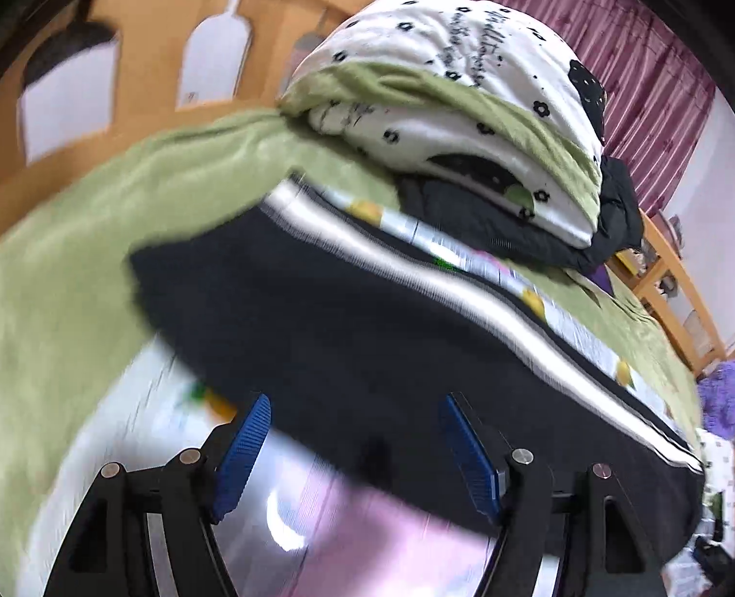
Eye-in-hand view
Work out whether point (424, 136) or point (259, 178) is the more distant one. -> point (424, 136)
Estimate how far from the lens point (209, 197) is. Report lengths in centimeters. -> 27.9
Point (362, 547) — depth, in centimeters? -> 12.0
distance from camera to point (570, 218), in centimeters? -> 39.9
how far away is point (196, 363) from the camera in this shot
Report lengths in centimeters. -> 15.9
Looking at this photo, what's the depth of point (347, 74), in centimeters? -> 38.3
